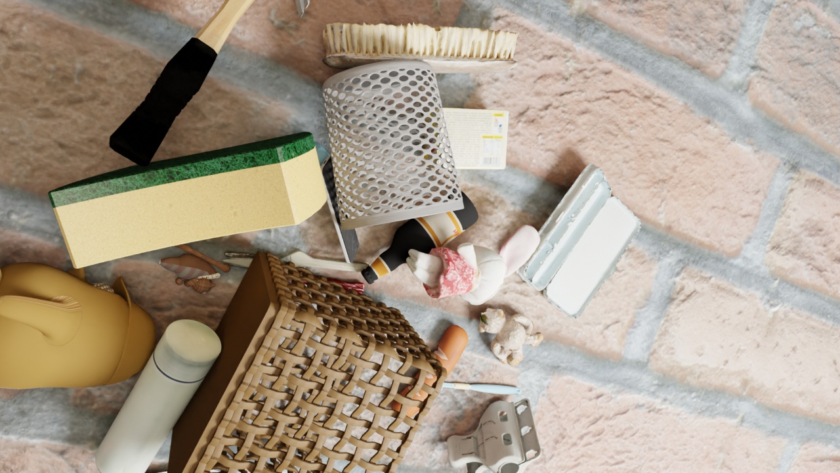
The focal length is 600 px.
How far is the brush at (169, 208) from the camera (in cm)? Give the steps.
Edge pixels: (59, 226), (322, 173)
Actual size across the view ≈ 29.1 cm
Size in pixels = √((322 - 59)² + (226 - 173)²) = 268 px
Distance from the camera = focal length × actual size / size in pixels = 600 × 29.1 / 268 = 65.1 cm
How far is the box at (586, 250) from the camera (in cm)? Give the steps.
Edge pixels: (602, 171), (523, 280)
Actual size across the view ≈ 21.4 cm
Size in pixels = √((602 - 523)² + (280 - 171)²) = 135 px
Distance from the camera = focal length × actual size / size in pixels = 600 × 21.4 / 135 = 95.1 cm
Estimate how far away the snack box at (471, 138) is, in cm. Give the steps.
Edge pixels: (443, 117), (508, 117)
Actual size across the view ≈ 9.1 cm
Size in pixels = 508 - 443 = 65 px
Distance from the camera = focal length × actual size / size in pixels = 600 × 9.1 / 65 = 84.0 cm
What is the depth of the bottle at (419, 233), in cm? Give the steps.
Edge pixels: (361, 271), (477, 210)
Actual size across the view ≈ 18.5 cm
Size in pixels = √((477 - 361)² + (271 - 210)²) = 131 px
Distance from the camera = focal length × actual size / size in pixels = 600 × 18.5 / 131 = 84.7 cm
